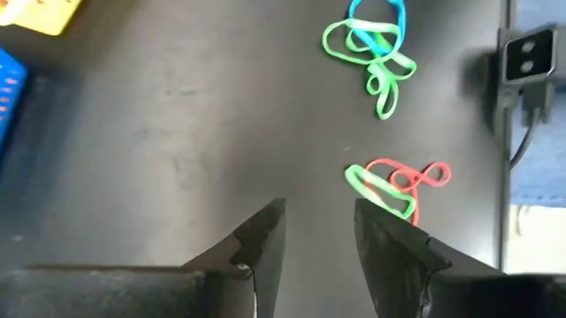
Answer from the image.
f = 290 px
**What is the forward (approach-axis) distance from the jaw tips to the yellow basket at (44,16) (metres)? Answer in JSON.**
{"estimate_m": 0.122}

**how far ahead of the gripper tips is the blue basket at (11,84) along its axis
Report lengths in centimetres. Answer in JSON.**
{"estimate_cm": 11.2}

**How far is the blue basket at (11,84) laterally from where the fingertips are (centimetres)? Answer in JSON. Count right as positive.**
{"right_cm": -20.7}

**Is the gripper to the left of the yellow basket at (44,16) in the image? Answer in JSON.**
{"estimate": false}

